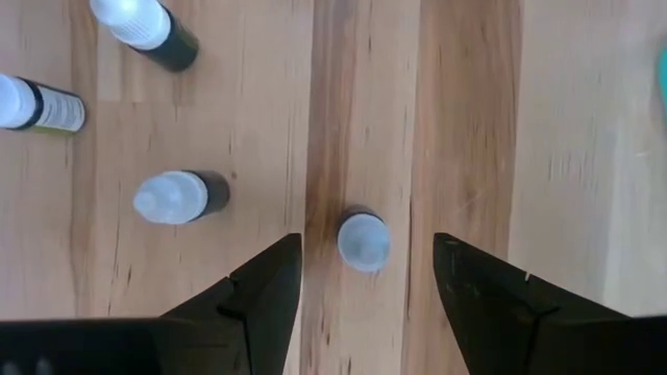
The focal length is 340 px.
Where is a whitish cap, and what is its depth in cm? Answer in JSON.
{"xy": [364, 242], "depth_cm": 10.8}
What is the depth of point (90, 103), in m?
0.137
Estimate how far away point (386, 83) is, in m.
0.140
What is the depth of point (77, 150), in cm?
13.8
